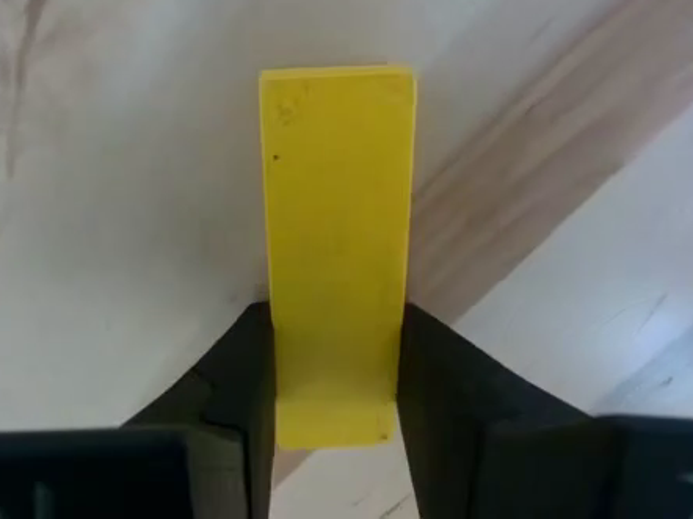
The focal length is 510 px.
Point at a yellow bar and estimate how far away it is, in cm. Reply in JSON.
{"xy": [339, 223], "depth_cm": 8.6}
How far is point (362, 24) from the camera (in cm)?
8.6
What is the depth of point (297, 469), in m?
0.12
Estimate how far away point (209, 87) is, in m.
0.09
